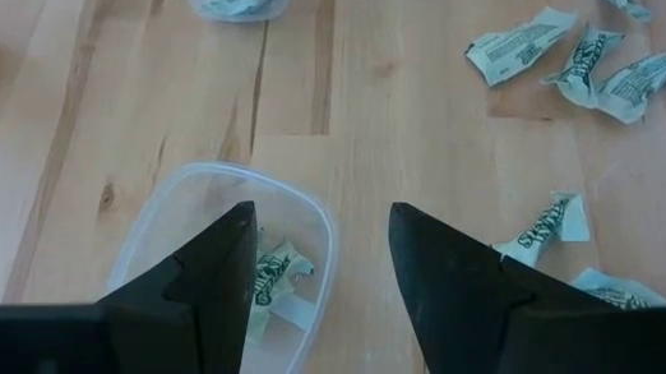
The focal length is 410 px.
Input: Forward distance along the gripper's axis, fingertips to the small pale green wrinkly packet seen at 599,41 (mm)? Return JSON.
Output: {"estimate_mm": 134}
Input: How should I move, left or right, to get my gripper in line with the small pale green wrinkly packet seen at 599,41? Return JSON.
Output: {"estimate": "right"}
